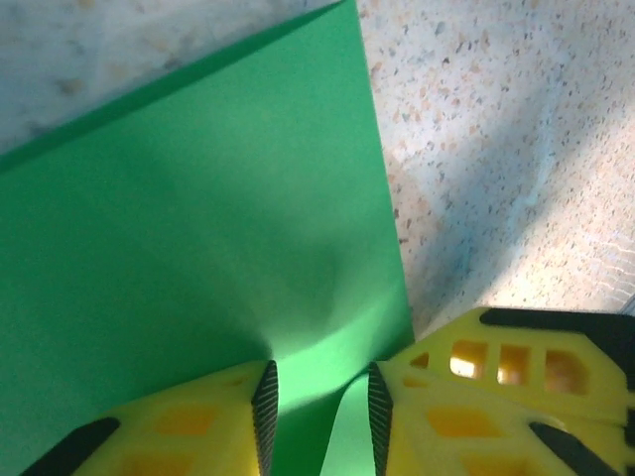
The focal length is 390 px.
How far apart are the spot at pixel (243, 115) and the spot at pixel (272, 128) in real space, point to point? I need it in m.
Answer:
0.006 meters
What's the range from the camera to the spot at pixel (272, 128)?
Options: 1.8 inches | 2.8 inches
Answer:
2.8 inches
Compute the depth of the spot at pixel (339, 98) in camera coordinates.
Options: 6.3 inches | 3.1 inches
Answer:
3.1 inches
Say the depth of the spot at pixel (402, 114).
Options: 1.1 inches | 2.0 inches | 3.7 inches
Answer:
3.7 inches
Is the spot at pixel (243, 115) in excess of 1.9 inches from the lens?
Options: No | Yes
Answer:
Yes
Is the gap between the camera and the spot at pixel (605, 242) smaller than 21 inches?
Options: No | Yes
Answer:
Yes
